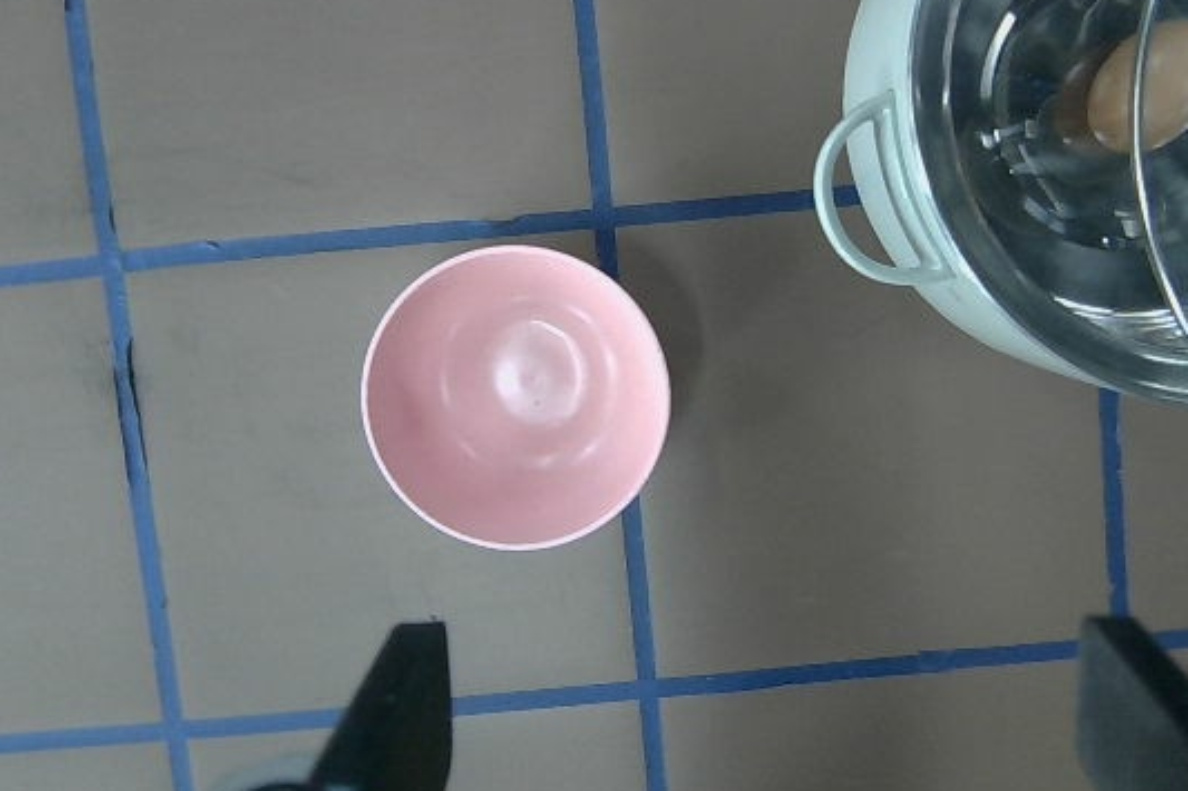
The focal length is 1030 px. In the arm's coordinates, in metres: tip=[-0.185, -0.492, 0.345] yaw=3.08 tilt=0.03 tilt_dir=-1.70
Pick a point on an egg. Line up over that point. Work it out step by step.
Egg: pixel (1184, 56)
Where the gripper would land: (701, 339)
Offset right in the image ≈ 0.195 m
Offset up in the image ≈ 0.123 m
Image right, in the arm's axes = (cos(yaw), sin(yaw)) = (cos(3.08), sin(3.08)) = (-0.998, 0.062)
Image up, in the arm's axes = (-sin(yaw), cos(yaw)) = (-0.062, -0.998)
Move = offset right · image right + offset up · image up = 0.195 · (-0.998, 0.062) + 0.123 · (-0.062, -0.998) = (-0.202, -0.111) m
Target = tip + move = (-0.185, -0.492) + (-0.202, -0.111) = (-0.387, -0.603) m
Distance to move = √((-0.202)² + (-0.111)²) = 0.230 m
Lined up before the move (within 0.02 m)? 0.230 ≥ 0.02, so no
